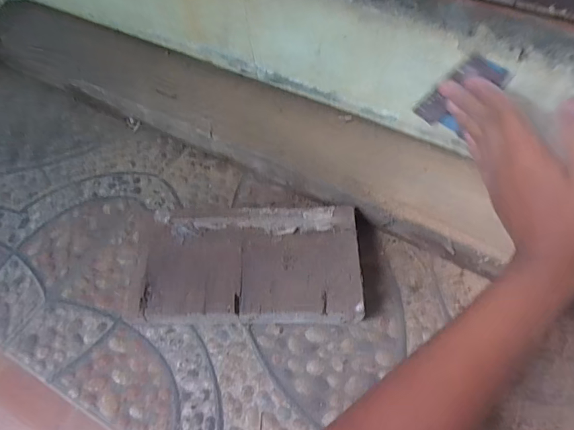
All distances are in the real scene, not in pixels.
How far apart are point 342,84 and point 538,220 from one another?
8.86 inches

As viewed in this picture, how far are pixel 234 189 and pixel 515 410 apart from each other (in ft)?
1.076

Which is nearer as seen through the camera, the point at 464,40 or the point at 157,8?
the point at 464,40

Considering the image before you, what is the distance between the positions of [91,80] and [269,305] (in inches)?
14.11

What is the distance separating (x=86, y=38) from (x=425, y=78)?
40.7 centimetres

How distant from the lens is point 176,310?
1.095 ft

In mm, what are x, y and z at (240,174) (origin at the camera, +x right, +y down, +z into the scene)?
(-52, -46, 445)

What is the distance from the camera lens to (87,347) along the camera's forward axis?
0.348m

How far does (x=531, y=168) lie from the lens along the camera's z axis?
0.279 meters

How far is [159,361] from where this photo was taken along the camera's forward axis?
1.115 ft

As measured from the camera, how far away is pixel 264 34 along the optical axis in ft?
1.311

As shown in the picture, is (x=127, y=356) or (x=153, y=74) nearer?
(x=127, y=356)

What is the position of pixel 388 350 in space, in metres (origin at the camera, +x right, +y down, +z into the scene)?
(0.088, 0.118, 0.340)

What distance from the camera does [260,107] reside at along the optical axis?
43.5cm

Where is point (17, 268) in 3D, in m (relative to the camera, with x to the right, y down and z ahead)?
(-0.271, 0.054, 0.393)

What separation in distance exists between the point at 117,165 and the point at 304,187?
0.224 meters

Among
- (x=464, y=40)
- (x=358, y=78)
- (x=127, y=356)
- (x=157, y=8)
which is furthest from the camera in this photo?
(x=157, y=8)

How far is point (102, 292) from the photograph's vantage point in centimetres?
37.8

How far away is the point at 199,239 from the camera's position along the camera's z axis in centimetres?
37.1

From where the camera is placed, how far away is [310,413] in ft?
1.035

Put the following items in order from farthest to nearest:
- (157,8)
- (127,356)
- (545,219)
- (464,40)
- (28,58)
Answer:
1. (28,58)
2. (157,8)
3. (127,356)
4. (464,40)
5. (545,219)

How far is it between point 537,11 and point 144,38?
0.441 metres
